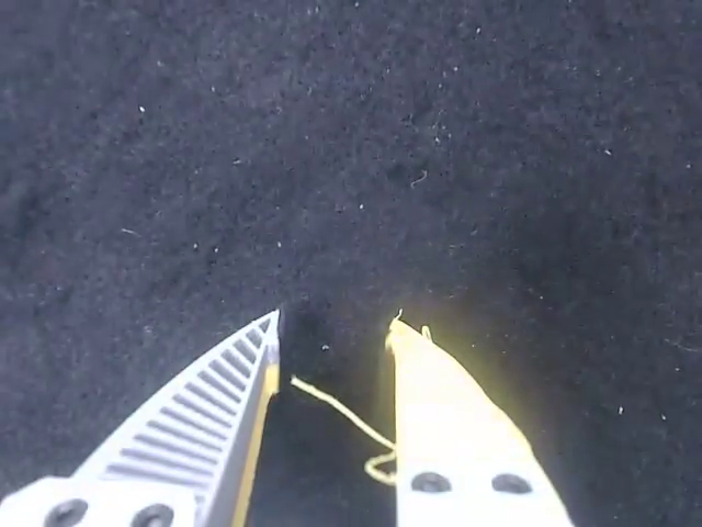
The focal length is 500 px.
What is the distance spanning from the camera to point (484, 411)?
9.4 cm

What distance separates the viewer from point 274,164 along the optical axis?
136 millimetres

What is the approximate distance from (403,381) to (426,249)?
0.156 feet

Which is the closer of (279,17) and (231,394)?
(231,394)

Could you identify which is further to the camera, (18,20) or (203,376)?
(18,20)

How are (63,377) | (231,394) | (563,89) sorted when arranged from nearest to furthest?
(231,394)
(63,377)
(563,89)

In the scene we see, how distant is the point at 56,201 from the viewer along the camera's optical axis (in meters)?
0.13

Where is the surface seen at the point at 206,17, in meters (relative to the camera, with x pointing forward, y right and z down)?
(0.136, -0.036, -0.065)

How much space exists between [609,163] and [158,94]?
0.425 feet

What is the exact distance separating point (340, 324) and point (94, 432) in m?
0.07

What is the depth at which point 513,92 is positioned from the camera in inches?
5.73

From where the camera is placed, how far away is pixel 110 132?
13.2 cm

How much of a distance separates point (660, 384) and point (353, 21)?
5.38 inches

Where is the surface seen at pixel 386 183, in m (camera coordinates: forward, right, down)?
(0.139, 0.014, -0.020)

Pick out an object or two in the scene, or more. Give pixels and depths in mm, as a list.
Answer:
- black table (330, 132): 138 mm

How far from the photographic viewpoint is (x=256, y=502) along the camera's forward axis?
0.13m

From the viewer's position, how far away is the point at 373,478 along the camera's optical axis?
134 mm

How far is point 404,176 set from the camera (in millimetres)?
140
